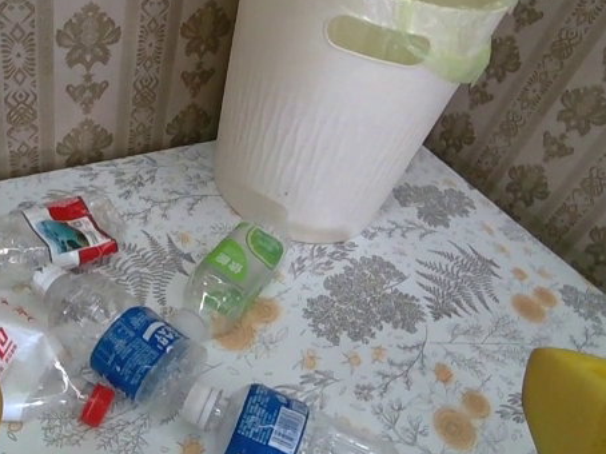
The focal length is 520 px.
If this photo were rotated 180 degrees, would the blue label at column 262, row 449 end up to the left or right of the white-capped bottle at column 140, row 354?
A: right B: left
Answer: B
If a horizontal line sweeps down the photo from its top edge, which would it touch first, the white-capped bottle at column 140, row 354 or the blue label at column 262, row 449?
A: the blue label B: the white-capped bottle
Answer: B
In which direction, left or right, would the white-capped bottle at column 140, row 354 travel across the frame if it were taken away from the middle?
A: left B: right
Answer: A
